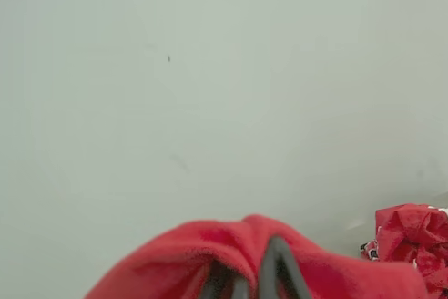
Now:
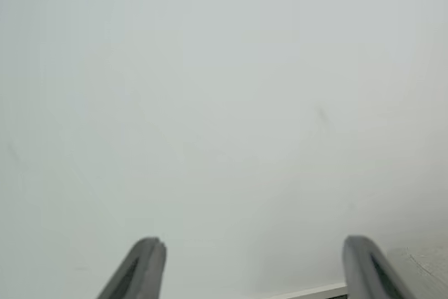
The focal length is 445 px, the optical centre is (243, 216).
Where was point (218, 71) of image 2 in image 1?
[66, 145]
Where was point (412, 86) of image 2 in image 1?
[259, 120]
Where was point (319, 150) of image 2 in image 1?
[186, 193]
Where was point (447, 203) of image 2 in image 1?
[321, 212]
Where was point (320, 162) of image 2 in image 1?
[190, 203]
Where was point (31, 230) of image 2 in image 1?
out of view
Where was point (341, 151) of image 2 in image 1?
[207, 190]
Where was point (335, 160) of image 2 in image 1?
[204, 199]
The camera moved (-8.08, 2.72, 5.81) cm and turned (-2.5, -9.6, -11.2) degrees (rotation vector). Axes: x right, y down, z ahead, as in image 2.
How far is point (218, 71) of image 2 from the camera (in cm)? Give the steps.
In image 1: (66, 145)
Lens distortion: small
With the camera's turn undone = (66, 145) rotated by (2.5, 9.6, 11.2) degrees = (164, 104)
Parallax in x = 164 - 218 = -54 px
Pixels from centre = 164 - 243 = -79 px
Depth = (focal length * move right - pixels from centre * move ahead) / parallax = (445 * (-8.08) - (-79) * 5.81) / (-54) = (-3595.6 - (-458.99)) / (-54) = -3136.61 / (-54) = 58.1 cm
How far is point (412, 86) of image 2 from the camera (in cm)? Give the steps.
In image 1: (259, 120)
Lens distortion: small
With the camera's turn undone = (259, 120) rotated by (2.5, 9.6, 11.2) degrees = (356, 110)
Parallax in x = 356 - 412 = -56 px
Pixels from centre = 356 - 243 = 113 px
Depth = (focal length * move right - pixels from centre * move ahead) / parallax = (445 * (-8.08) - 113 * 5.81) / (-56) = (-3595.6 - 656.53) / (-56) = -4252.13 / (-56) = 75.9 cm
